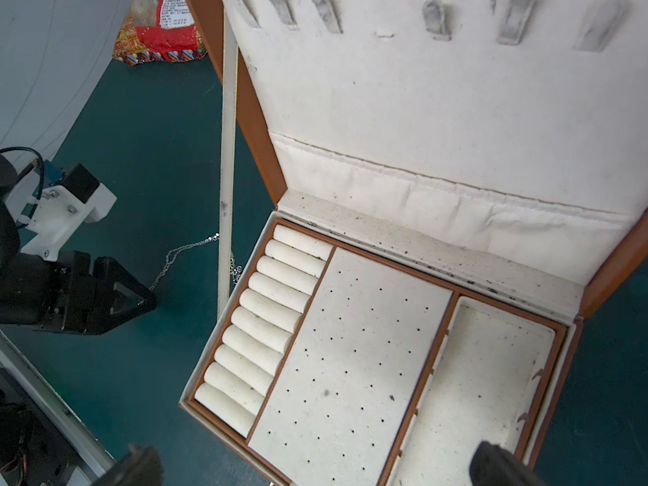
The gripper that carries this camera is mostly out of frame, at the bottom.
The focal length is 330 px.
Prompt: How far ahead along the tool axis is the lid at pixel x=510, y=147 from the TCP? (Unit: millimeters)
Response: 113

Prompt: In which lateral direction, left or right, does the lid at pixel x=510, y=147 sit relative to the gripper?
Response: right

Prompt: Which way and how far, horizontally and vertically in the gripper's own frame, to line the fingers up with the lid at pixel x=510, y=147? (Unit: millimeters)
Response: 96 right, 68 up

